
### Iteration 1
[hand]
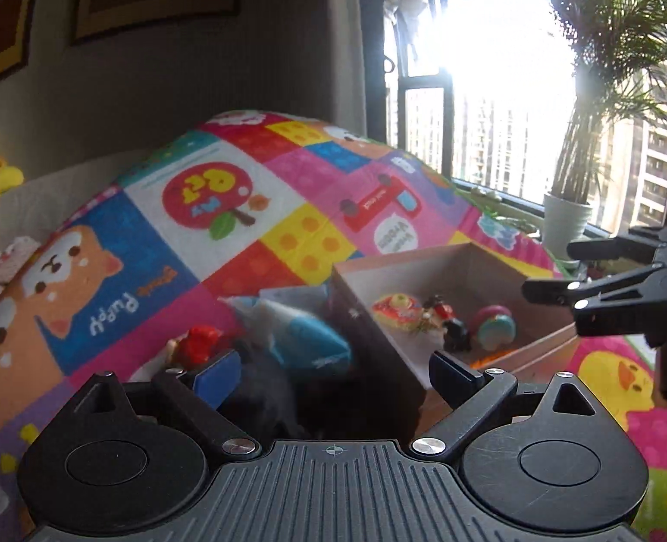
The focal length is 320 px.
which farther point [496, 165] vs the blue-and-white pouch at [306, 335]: Point [496, 165].

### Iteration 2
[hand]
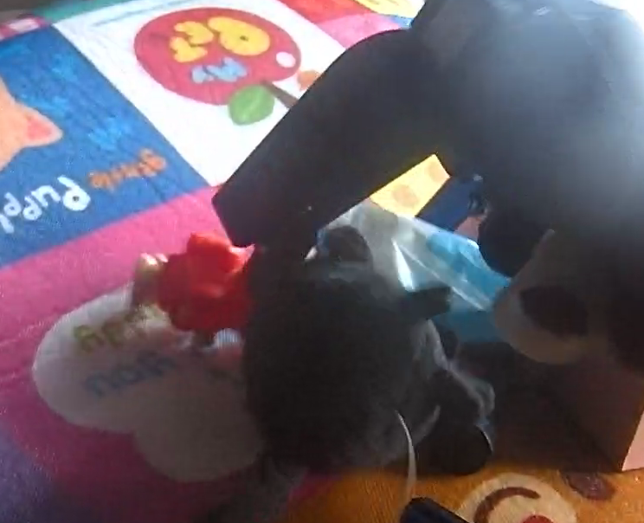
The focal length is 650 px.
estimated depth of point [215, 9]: 52.1 centimeters.
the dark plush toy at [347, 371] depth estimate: 20.8 centimeters.

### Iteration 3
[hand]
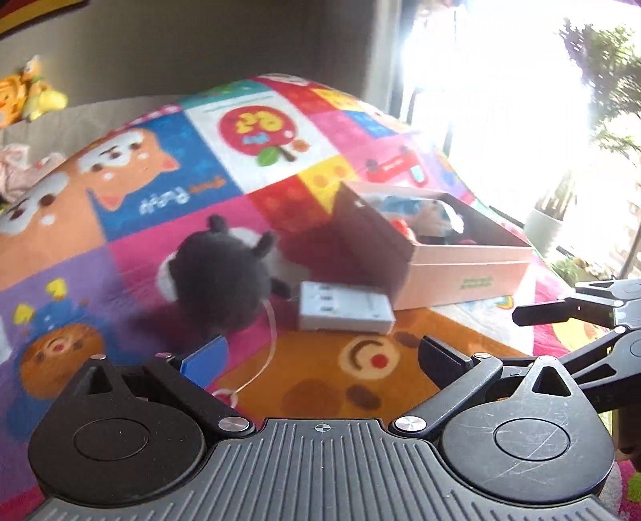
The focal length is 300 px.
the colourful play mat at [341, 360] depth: 21.5 centimeters.
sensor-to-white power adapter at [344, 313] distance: 23.7 centimeters.
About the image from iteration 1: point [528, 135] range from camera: 201.1 centimeters.
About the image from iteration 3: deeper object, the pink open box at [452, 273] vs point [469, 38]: Point [469, 38].
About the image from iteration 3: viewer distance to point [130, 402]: 6.1 centimeters.
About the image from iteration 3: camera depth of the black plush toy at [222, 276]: 19.7 centimeters.
